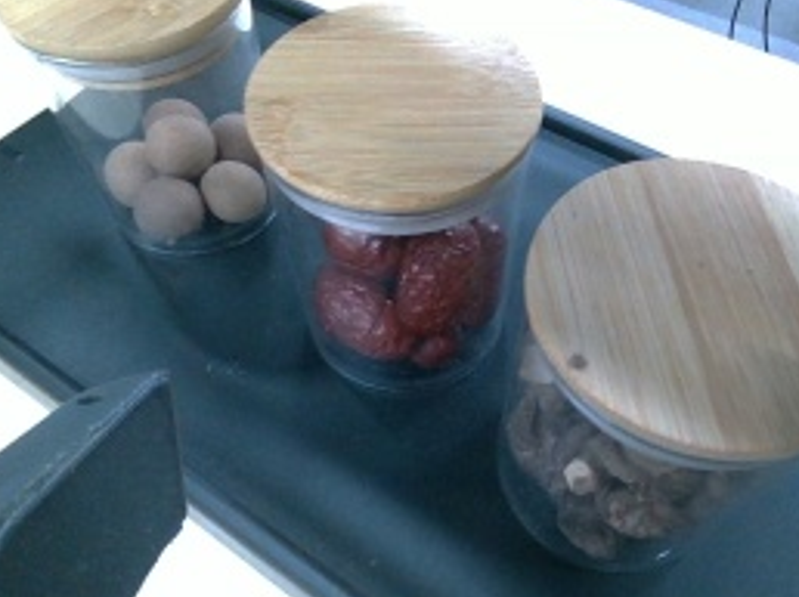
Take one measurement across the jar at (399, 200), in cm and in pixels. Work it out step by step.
Actual span ~ 6.3 cm
Endpoints: (266, 176), (516, 222)
Apparent span = sqrt((516 - 266)**2 + (222 - 176)**2) = 254 px
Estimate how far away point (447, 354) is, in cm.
19.9
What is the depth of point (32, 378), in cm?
20.7
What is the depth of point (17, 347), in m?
0.211
